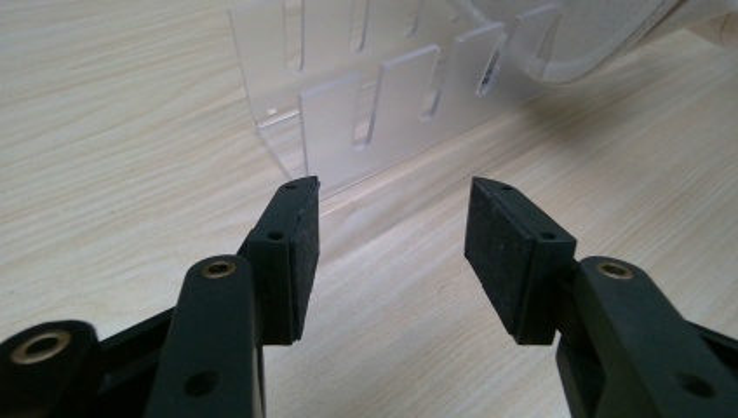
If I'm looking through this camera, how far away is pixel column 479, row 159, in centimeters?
It's 21.4cm away.
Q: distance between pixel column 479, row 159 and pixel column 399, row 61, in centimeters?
The distance is about 8.8cm.
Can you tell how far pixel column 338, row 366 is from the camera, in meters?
Pixel column 338, row 366 sits about 0.146m away.
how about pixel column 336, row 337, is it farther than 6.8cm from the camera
yes
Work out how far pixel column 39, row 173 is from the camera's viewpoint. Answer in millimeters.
Looks like 190mm.
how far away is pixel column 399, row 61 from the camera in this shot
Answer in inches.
Around 5.9in.
